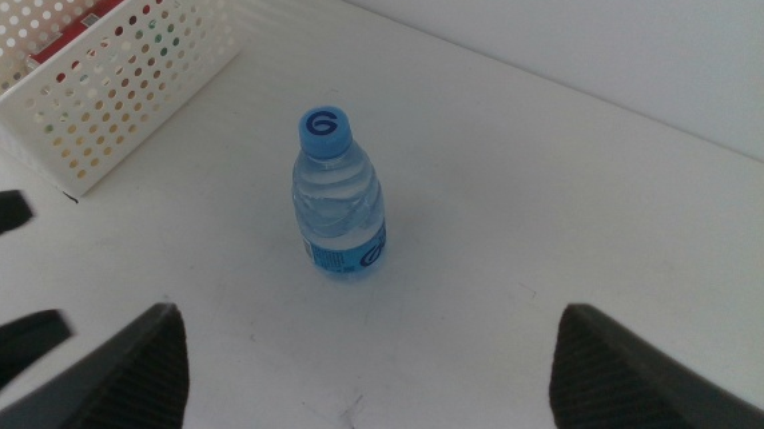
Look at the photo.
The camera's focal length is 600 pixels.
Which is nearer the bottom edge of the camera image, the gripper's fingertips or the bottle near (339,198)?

the gripper's fingertips

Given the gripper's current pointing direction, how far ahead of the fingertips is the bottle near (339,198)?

0.260 m

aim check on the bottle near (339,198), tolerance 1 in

no

